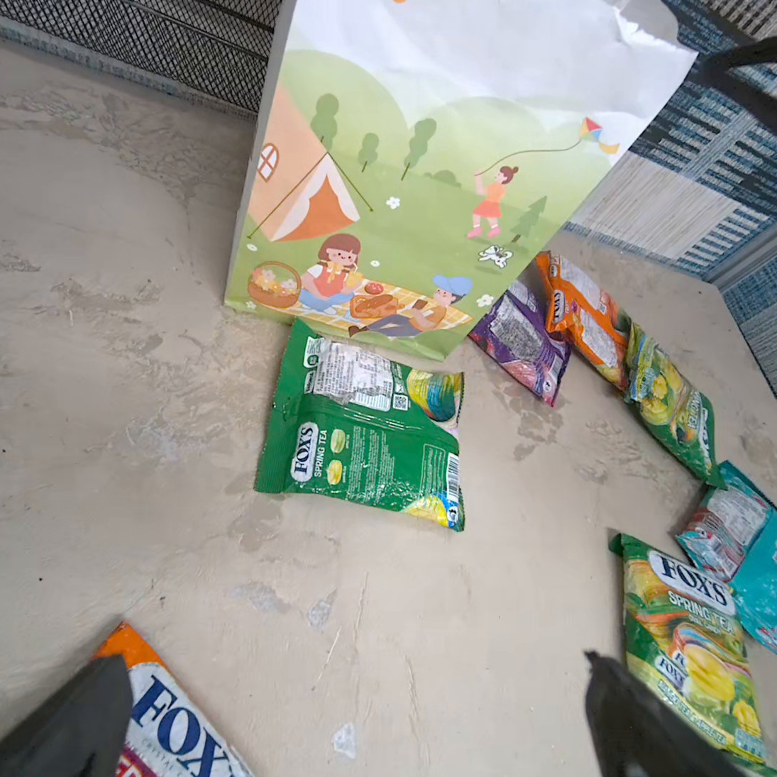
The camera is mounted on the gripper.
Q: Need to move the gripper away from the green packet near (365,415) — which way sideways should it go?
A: left
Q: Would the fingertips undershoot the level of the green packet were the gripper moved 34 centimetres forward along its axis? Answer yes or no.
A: No.
